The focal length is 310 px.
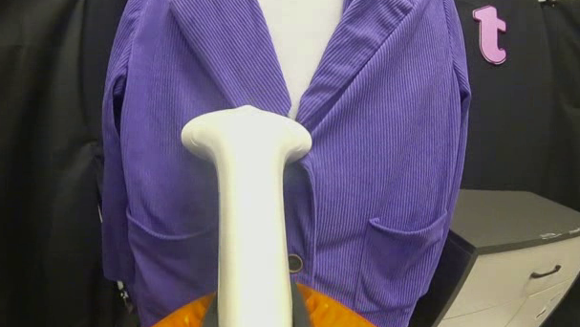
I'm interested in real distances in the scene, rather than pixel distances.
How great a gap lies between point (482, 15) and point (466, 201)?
1019mm

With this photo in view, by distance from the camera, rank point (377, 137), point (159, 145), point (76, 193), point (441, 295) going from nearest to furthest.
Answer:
point (159, 145), point (377, 137), point (441, 295), point (76, 193)

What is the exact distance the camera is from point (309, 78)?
32.1 cm

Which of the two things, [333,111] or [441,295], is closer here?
[333,111]

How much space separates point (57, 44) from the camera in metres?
0.742

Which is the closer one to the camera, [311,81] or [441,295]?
[311,81]

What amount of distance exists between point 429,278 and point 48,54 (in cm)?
116.0

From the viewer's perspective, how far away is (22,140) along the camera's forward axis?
658 millimetres

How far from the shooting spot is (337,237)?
32.7 cm

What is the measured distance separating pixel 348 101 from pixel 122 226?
31.7 cm

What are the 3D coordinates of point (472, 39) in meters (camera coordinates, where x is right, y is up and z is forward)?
(0.761, 0.574, 1.026)

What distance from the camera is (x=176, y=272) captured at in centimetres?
30.9

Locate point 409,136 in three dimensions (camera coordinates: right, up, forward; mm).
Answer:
(136, 35, 336)

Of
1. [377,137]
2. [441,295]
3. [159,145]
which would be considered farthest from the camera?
[441,295]

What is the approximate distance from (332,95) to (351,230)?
0.166 metres

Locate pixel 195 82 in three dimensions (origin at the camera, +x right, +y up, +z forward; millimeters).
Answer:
(-93, 94, 294)

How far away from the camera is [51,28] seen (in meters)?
0.694

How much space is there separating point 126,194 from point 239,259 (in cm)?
25.3

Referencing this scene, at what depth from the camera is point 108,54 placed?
901 millimetres

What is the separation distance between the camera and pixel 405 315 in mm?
358

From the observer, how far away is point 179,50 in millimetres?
288

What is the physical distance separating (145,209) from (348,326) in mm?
267
